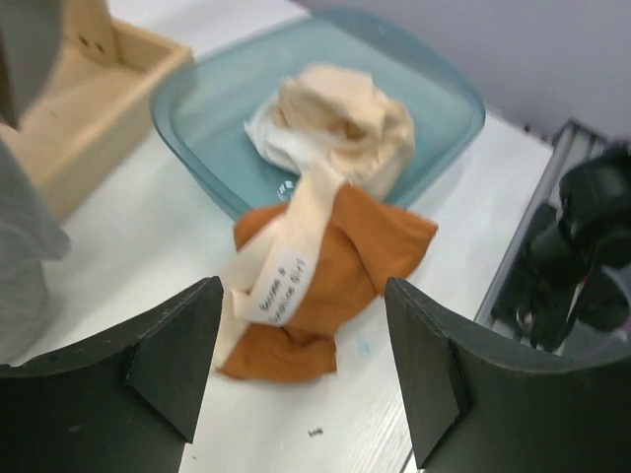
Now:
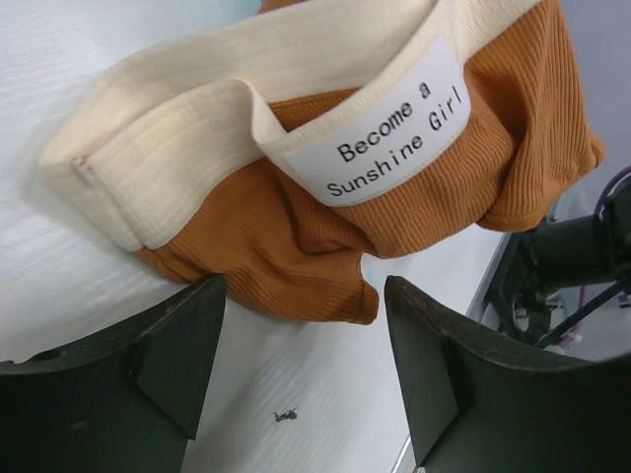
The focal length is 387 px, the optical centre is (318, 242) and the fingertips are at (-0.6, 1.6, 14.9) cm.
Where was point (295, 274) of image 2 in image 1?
[292, 359]
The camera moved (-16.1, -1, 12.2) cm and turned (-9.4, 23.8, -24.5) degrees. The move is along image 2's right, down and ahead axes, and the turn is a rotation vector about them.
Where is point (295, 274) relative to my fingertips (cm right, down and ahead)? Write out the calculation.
Same point in image 1: (292, 359)
Lens distortion: small
With the camera's turn undone = (292, 359) rotated by (9.4, -23.8, 24.5) degrees = (84, 245)
Shift in x = 84 - 295 = -211 px
Pixels from centre = 84 - 318 = -234 px
Depth = (focal length * move right - pixels from centre * move ahead) / shift = (387 * (-16.1) - (-234) * 12.2) / (-211) = (-6230.7 - (-2854.8)) / (-211) = -3375.9 / (-211) = 16.0 cm
Right of the camera = (x - centre x) * depth / focal length = (295 - 318) * 16.0 / 387 = -1.0 cm
Down from the camera = (y - centre y) * depth / focal length = (274 - 242) * 16.0 / 387 = 1.3 cm
From the fingertips = (right, down, depth) - fingertips = (-1.0, 1.3, 16.0) - (-0.6, 1.6, 14.9) = (-0.4, -0.3, 1.1) cm
Between the fingers? maybe
